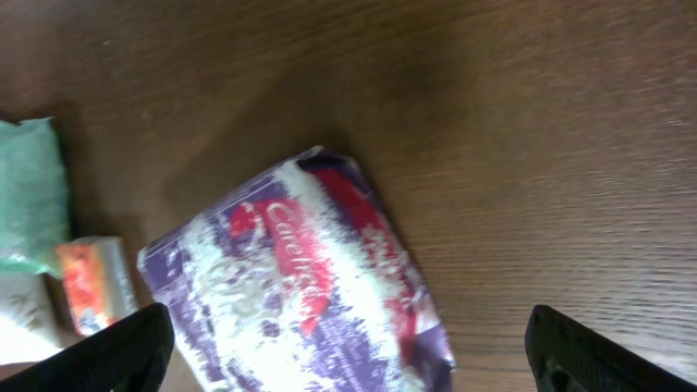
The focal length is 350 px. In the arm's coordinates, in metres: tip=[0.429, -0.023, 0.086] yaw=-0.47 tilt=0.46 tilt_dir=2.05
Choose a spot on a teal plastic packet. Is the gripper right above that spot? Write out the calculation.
Teal plastic packet: pixel (33, 173)
Spot straight below the gripper: (414, 235)
Offset right in the image ≈ -0.273 m
Offset up in the image ≈ 0.022 m
Image right, in the arm's axes = (cos(yaw), sin(yaw)) = (cos(-0.47), sin(-0.47)) = (0.892, -0.453)
Image up, in the arm's axes = (-sin(yaw), cos(yaw)) = (0.453, 0.892)
Move = offset right × image right + offset up × image up = -0.273 × (0.892, -0.453) + 0.022 × (0.453, 0.892) = (-0.234, 0.143) m
New position = tip + move = (0.429, -0.023) + (-0.234, 0.143) = (0.195, 0.120) m
Distance to move = √((-0.234)² + 0.143²) = 0.274 m
Lined up (within 0.02 m)? 0.274 ≥ 0.02, so no
